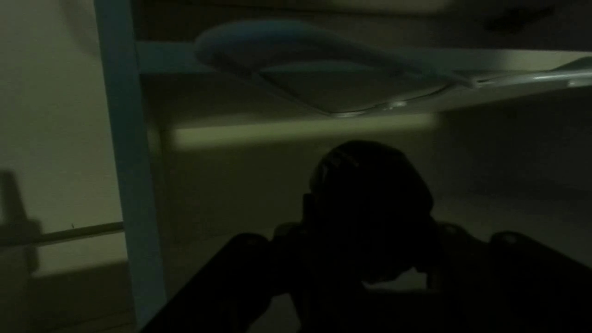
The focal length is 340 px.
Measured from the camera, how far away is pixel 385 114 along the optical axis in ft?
2.045

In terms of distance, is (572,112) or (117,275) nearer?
(117,275)

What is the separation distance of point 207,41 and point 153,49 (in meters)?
0.060

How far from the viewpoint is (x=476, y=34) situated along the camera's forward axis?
0.672 meters

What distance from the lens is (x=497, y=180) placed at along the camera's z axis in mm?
742

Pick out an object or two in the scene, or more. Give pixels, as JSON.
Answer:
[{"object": "pale hanger", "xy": [286, 37]}]

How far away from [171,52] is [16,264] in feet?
1.482

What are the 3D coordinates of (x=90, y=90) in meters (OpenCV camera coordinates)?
(-0.290, -0.109, 0.475)

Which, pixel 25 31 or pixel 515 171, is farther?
pixel 515 171

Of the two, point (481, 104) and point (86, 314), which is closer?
point (86, 314)

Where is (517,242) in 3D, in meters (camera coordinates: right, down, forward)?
(0.075, 0.025, 0.117)

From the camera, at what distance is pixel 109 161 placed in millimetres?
488

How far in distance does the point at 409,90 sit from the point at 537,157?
611 mm

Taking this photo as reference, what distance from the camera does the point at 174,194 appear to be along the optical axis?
0.507 meters

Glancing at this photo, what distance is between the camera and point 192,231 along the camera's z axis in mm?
521

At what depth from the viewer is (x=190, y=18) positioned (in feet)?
1.608

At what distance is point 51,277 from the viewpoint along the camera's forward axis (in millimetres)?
453

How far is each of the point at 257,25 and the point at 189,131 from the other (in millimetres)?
446
